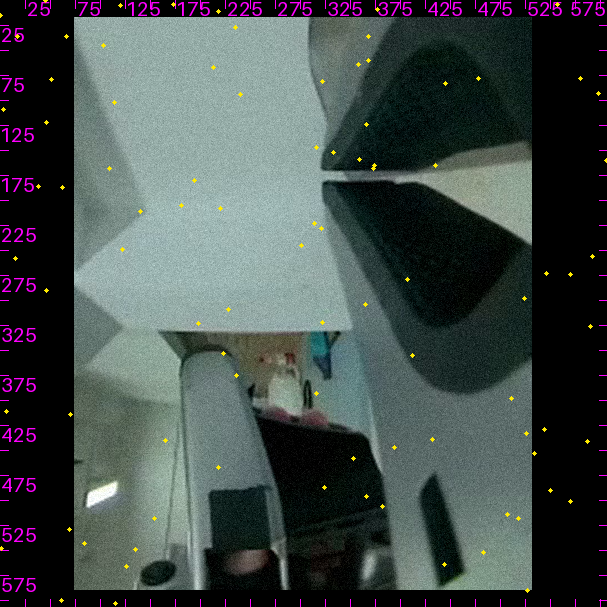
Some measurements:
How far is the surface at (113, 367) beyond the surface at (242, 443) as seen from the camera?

2042 mm

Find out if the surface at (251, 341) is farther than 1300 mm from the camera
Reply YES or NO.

YES

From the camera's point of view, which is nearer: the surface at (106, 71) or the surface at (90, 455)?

the surface at (106, 71)

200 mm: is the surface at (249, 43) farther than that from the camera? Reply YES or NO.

YES

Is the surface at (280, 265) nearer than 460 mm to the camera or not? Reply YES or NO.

NO

